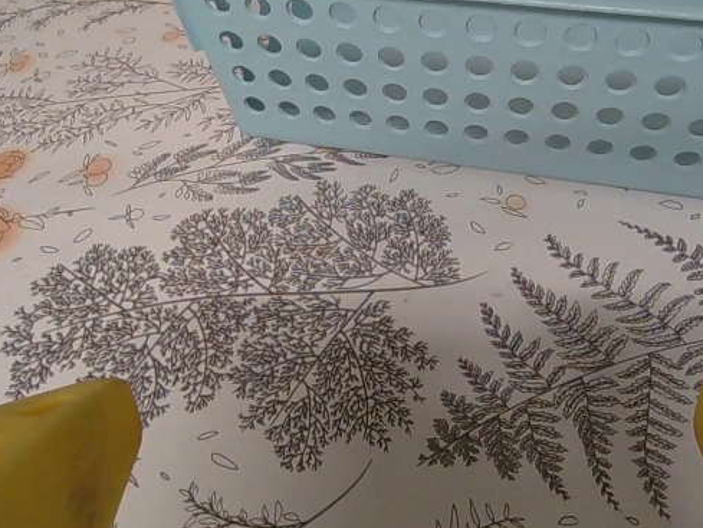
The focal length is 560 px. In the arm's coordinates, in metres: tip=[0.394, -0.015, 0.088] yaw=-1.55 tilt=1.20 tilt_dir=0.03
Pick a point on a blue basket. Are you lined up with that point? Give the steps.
Blue basket: at (628, 16)
Where the gripper would land if it went straight down: (428, 517)
Offset right in the image ≈ 0.063 m
Offset up in the image ≈ 0.105 m
Image right, in the arm's axes = (cos(yaw), sin(yaw)) = (cos(-1.55), sin(-1.55)) = (0.021, -1.000)
Image up, in the arm's axes = (-sin(yaw), cos(yaw)) = (1.000, 0.021)
Move = offset right * image right + offset up * image up = 0.063 * (0.021, -1.000) + 0.105 * (1.000, 0.021) = (0.106, -0.061) m
New position = tip + move = (0.394, -0.015) + (0.106, -0.061) = (0.500, -0.076) m
Length of the move = sqrt(0.106^2 + (-0.061)^2) = 0.122 m
Lined up (within 0.02 m)? 0.122 >= 0.02, so no
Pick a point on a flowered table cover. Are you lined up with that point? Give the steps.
Flowered table cover: at (360, 343)
Where the gripper would land if it went straight down: (428, 517)
Offset right in the image ≈ -0.020 m
Offset up in the image ≈ 0.049 m
Image right, in the arm's axes = (cos(yaw), sin(yaw)) = (cos(-1.55), sin(-1.55)) = (0.021, -1.000)
Image up, in the arm's axes = (-sin(yaw), cos(yaw)) = (1.000, 0.021)
Move = offset right * image right + offset up * image up = -0.020 * (0.021, -1.000) + 0.049 * (1.000, 0.021) = (0.049, 0.021) m
New position = tip + move = (0.394, -0.015) + (0.049, 0.021) = (0.443, 0.006) m
Length of the move = sqrt(0.049^2 + 0.021^2) = 0.053 m
Lined up (within 0.02 m)? 0.053 >= 0.02, so no
